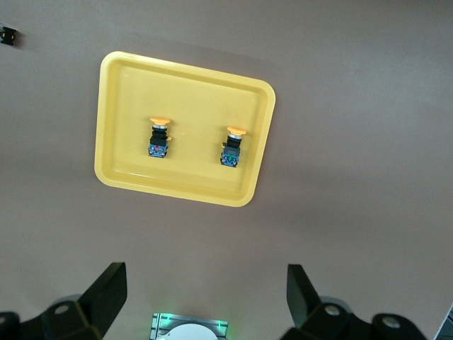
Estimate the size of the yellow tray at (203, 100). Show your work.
Actual size: about 33.5 cm
Edge pixels: (97, 115), (264, 148)
Size in pixels = sqrt((264 - 97)^2 + (148 - 115)^2) = 170 px
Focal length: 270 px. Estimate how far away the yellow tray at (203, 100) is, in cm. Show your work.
Depth = focal length * actual size / size in pixels = 270 * 33.5 / 170 = 53.2 cm
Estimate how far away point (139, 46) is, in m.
0.519
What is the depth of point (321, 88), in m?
0.550
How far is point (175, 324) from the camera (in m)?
0.711
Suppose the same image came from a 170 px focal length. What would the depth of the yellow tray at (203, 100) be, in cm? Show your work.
Depth = focal length * actual size / size in pixels = 170 * 33.5 / 170 = 33.5 cm
